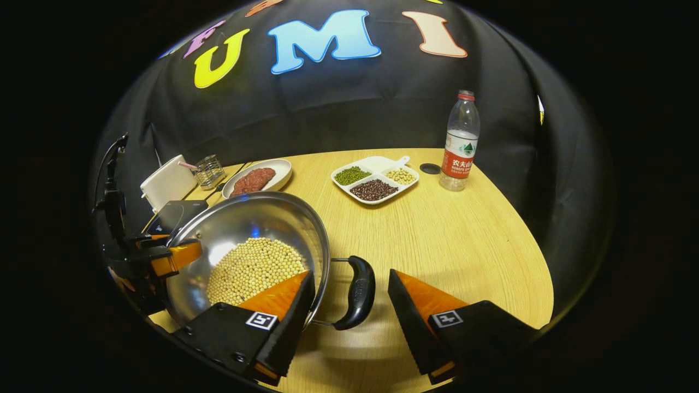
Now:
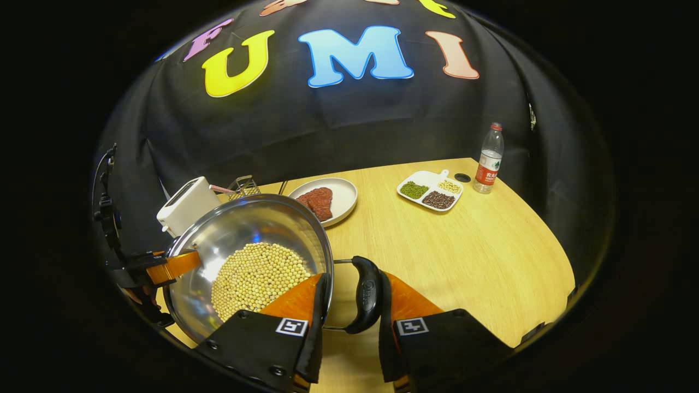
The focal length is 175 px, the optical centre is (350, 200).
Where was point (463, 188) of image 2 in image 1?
[420, 179]
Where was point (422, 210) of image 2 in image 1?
[347, 200]
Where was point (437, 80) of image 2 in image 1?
[412, 58]
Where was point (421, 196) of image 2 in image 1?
[353, 183]
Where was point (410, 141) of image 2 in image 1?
[377, 125]
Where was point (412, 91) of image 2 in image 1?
[379, 71]
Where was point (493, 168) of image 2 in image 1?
[463, 153]
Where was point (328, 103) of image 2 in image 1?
[289, 88]
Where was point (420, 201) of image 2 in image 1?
[349, 188]
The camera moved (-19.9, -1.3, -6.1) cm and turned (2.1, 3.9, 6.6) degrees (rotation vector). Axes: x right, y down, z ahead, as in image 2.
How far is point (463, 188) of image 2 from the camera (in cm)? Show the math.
In image 1: (420, 179)
Lens distortion: too large to triangulate
Estimated depth: about 43.8 cm
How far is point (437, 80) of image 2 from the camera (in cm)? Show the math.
In image 1: (412, 58)
Lens distortion: too large to triangulate
Estimated depth: about 41.4 cm
